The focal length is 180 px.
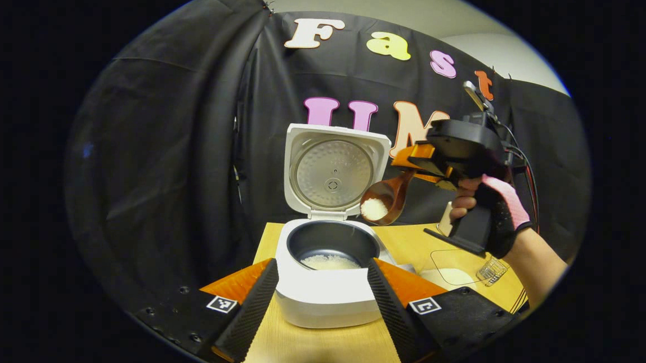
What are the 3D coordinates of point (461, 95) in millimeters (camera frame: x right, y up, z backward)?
(724, 526, -627)

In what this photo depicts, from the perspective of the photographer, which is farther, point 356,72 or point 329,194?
point 356,72

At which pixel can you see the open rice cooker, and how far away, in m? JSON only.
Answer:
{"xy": [325, 271], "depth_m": 0.241}

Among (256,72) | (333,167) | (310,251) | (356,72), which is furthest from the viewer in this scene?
(356,72)

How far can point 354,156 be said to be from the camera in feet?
1.206

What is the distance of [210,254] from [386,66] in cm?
118.1

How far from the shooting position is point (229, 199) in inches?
25.27

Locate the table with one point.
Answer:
(314, 355)

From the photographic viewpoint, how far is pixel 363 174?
1.279 ft

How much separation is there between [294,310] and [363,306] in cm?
10.1

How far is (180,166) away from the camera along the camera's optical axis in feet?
1.261

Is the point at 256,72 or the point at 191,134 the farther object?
the point at 256,72

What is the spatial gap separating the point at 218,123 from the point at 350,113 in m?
0.518

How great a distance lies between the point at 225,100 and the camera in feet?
1.711

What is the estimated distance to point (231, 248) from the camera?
66.0 centimetres

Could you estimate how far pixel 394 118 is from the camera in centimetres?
68.2

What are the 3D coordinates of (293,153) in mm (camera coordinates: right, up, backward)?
(-59, 65, -357)

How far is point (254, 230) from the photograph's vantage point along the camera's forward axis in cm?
75.1

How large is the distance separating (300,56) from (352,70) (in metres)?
0.249
